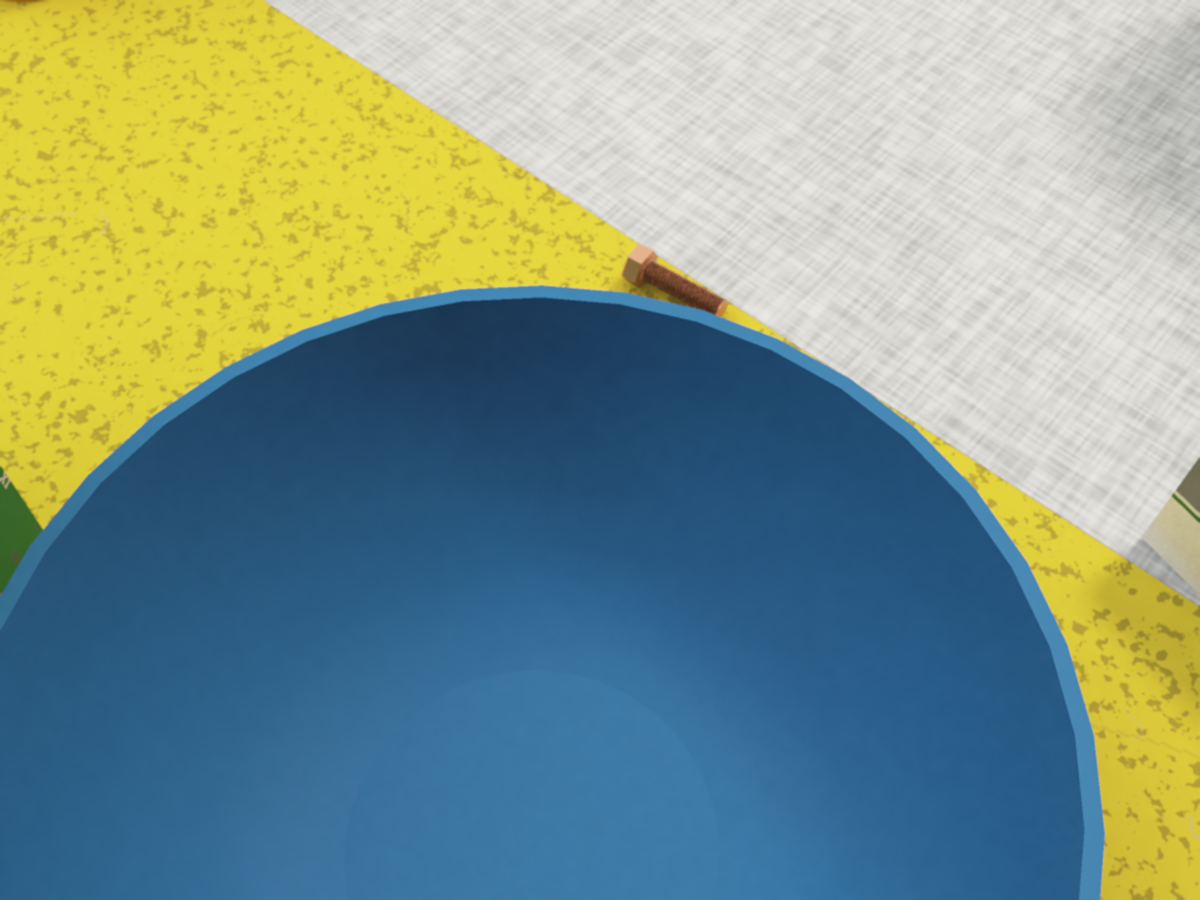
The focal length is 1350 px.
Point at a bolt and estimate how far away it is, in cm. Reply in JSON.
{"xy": [669, 281], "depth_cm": 33.3}
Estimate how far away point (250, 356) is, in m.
0.25
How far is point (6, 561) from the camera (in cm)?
28.6
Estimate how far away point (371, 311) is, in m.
0.25
